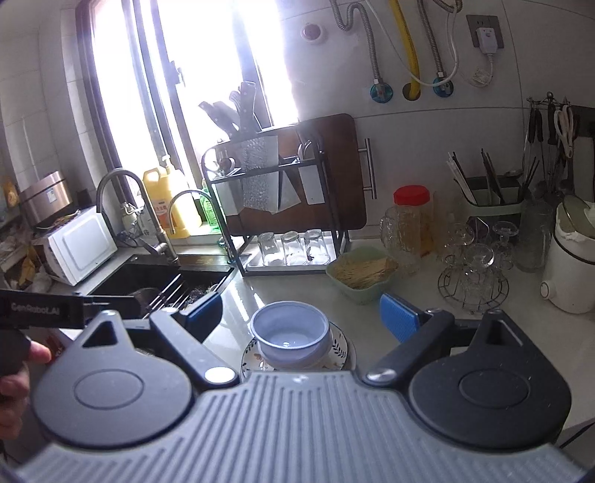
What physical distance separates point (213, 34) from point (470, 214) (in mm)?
928

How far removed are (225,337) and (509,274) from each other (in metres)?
0.658

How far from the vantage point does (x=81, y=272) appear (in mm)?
932

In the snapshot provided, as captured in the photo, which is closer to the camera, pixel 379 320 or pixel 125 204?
pixel 379 320

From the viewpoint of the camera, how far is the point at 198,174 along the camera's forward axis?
1024mm

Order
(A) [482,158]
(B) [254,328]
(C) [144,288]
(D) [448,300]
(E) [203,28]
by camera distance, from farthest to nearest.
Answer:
1. (C) [144,288]
2. (E) [203,28]
3. (A) [482,158]
4. (D) [448,300]
5. (B) [254,328]

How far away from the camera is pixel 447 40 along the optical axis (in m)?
0.457

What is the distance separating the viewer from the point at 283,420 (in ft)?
0.141

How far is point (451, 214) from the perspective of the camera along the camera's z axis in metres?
0.553

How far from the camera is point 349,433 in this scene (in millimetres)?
39

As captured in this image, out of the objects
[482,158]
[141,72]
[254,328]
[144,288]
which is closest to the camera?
[254,328]

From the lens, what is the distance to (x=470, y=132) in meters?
0.553

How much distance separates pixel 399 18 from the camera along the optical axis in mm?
433

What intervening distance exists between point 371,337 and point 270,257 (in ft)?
1.320

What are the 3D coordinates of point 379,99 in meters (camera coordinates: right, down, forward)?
(0.184, -0.310, 0.588)

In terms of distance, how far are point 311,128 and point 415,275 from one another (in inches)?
16.00

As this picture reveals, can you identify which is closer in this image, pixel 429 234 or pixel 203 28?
pixel 429 234

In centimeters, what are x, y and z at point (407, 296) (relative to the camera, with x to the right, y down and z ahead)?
(22.3, 14.2, 54.3)

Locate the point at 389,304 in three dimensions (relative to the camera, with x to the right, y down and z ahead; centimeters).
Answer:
(4.1, 3.5, 12.1)

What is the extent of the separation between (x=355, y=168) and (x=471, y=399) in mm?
646

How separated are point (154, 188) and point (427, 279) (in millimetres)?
963

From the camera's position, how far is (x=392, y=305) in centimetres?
11.8
